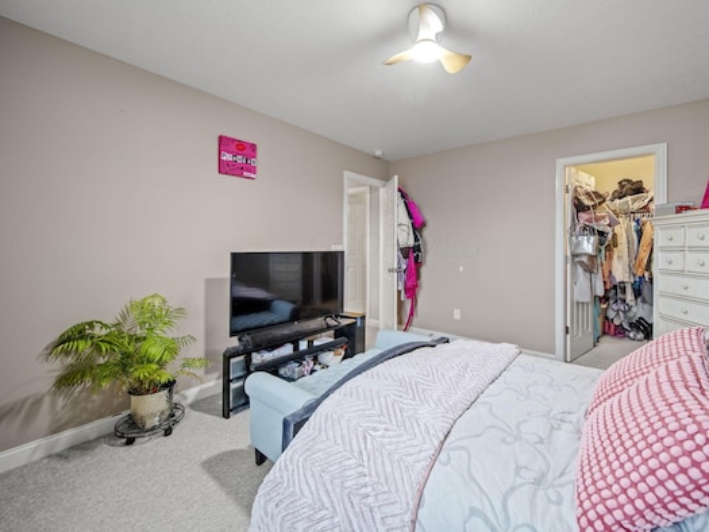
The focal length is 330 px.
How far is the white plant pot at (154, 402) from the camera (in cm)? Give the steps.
Edges: (173, 381), (139, 427)
True size ≈ 35.3 cm
Apparent size = √((173 − 139)² + (427 − 381)²) = 57 px
Distance from the camera = focal length × true size / apparent size = 330 × 35.3 / 57 = 204.4 cm
